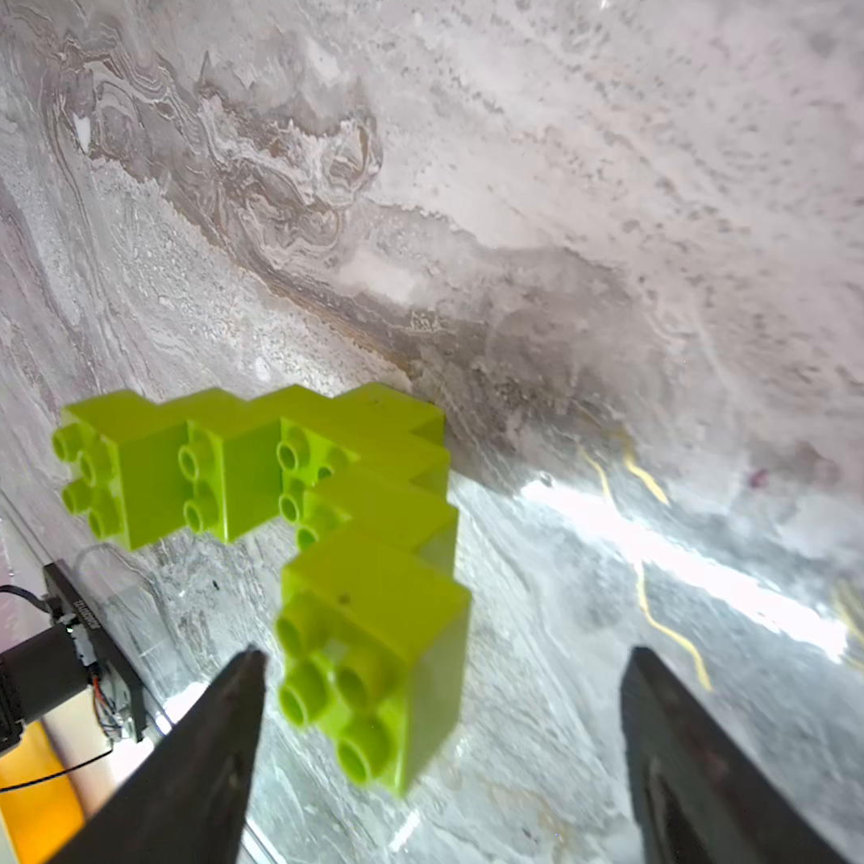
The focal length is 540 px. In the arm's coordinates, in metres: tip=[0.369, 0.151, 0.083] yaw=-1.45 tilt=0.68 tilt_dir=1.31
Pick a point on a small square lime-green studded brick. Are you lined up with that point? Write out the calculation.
Small square lime-green studded brick: pixel (371, 625)
Where the gripper would land if lowered straight down: (437, 681)
Gap right in the picture ≈ -0.012 m
Gap up in the picture ≈ 0.008 m
Picture right, in the arm's axes = (cos(yaw), sin(yaw)) = (cos(-1.45), sin(-1.45)) = (0.121, -0.993)
Picture up, in the arm's axes = (-sin(yaw), cos(yaw)) = (0.993, 0.121)
Move = gap right × picture right + gap up × picture up = -0.012 × (0.121, -0.993) + 0.008 × (0.993, 0.121) = (0.006, 0.013) m
Target = tip + move = (0.369, 0.151) + (0.006, 0.013) = (0.375, 0.164) m
Distance to move = √(0.006² + 0.013²) = 0.014 m
Lined up (within 0.02 m)? 0.014 < 0.02, so yes
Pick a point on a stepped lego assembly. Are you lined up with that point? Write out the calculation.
Stepped lego assembly: pixel (210, 460)
Where the gripper would land if lowered straight down: (437, 681)
Gap right in the picture ≈ -0.084 m
Gap up in the picture ≈ 0.015 m
Picture right, in the arm's axes = (cos(yaw), sin(yaw)) = (cos(-1.45), sin(-1.45)) = (0.121, -0.993)
Picture up, in the arm's axes = (-sin(yaw), cos(yaw)) = (0.993, 0.121)
Move = gap right × picture right + gap up × picture up = -0.084 × (0.121, -0.993) + 0.015 × (0.993, 0.121) = (0.005, 0.085) m
Target = tip + move = (0.369, 0.151) + (0.005, 0.085) = (0.374, 0.236) m
Distance to move = √(0.005² + 0.085²) = 0.085 m
Lined up (within 0.02 m)? 0.085 ≥ 0.02, so no
